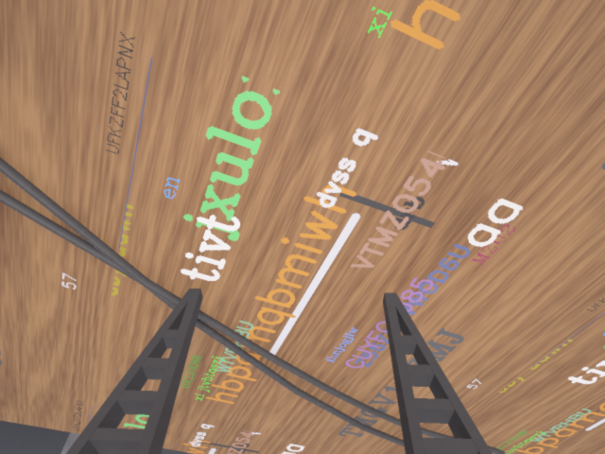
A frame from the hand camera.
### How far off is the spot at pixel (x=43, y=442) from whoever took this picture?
That's 2108 mm.

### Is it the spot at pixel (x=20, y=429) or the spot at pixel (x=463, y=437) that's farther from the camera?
The spot at pixel (x=20, y=429) is farther.

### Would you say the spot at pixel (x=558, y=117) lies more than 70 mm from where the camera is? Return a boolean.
True

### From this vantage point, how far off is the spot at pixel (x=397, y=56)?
About 100 mm.

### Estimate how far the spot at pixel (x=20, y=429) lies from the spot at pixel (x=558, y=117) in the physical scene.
They're about 2642 mm apart.

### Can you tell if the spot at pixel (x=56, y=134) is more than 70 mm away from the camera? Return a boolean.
True

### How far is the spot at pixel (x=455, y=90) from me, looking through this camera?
About 105 mm from the camera.

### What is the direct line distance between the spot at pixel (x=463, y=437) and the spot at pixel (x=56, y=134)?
Roughly 140 mm.

